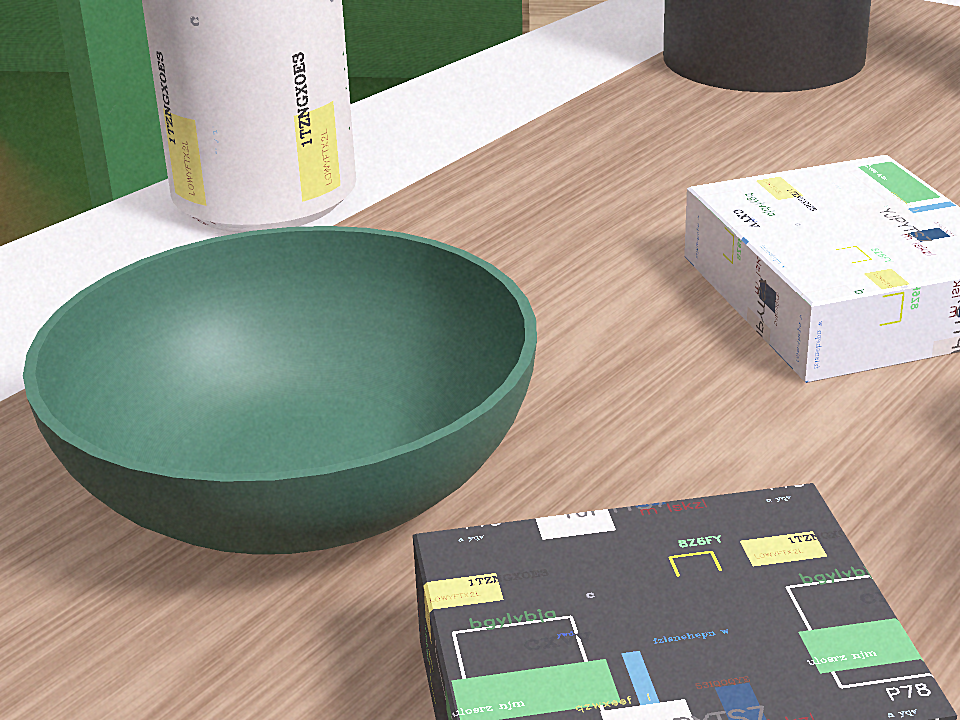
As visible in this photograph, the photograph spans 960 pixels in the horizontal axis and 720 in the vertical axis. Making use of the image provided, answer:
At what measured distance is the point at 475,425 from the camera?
359 millimetres

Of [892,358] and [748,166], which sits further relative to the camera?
[748,166]

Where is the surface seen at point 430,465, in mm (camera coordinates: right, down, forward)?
(-11, 24, 353)

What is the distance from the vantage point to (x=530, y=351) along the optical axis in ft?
1.256

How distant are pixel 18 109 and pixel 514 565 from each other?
316.7 centimetres

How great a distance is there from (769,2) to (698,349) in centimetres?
22.1

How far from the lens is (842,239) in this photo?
1.540 feet

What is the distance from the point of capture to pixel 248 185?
1.753ft

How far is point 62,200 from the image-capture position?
2872 mm

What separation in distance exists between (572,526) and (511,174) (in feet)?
0.876

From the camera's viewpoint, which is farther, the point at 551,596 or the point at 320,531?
the point at 320,531

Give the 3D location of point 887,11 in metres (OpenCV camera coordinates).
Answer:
(0.192, -0.164, 0.734)

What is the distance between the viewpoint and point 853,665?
299 millimetres

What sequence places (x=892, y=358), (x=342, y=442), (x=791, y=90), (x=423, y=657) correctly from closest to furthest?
(x=423, y=657) → (x=342, y=442) → (x=892, y=358) → (x=791, y=90)

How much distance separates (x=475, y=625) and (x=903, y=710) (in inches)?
3.30

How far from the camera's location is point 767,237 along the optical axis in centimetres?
47.2

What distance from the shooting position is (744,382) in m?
0.451
